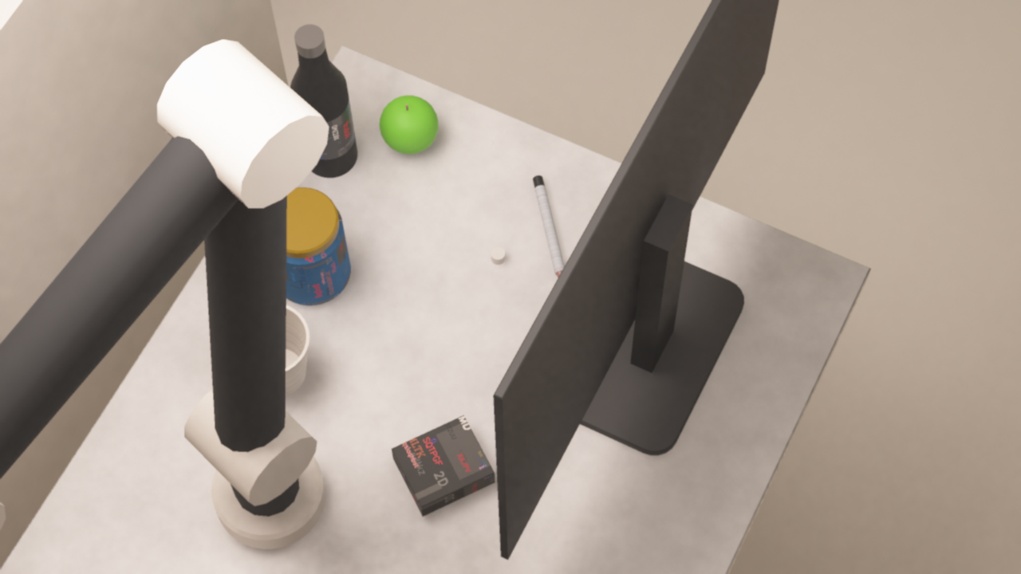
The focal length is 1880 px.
(1) How far into the scene is the bottle at (325, 100), counting from the camera, in feet? Answer in a sentence.
Solution: Judging by eye, the bottle at (325, 100) is 6.4 ft from the camera.
(2) please estimate depth for the monitor at (635, 282)
(in feet) Answer in a sentence.
Solution: The camera is separated from the monitor at (635, 282) by 5.9 ft.
(3) Not the pixel distance, the real one: how far is the marker at (548, 224) from the cap at (498, 255), in feet? Answer in a sentence.
Solution: The estimated distance from the cap at (498, 255) to the marker at (548, 224) is 0.2 ft.
(4) Order pixel (935, 171) and the marker at (548, 224) by distance to the camera: which is closest? Answer in a sentence.
Solution: Between pixel (935, 171) and the marker at (548, 224), the lens is nearest to the marker at (548, 224).
(5) what is distance of pixel (888, 239) to the camera
(in feet) Tell me briefly.
Solution: The distance from the camera to pixel (888, 239) is 9.5 ft.
(6) From the bottle at (325, 100), how far is the monitor at (635, 282), in feet? Answer in a sentence.
Solution: The actual distance between the bottle at (325, 100) and the monitor at (635, 282) is close to 1.3 ft.
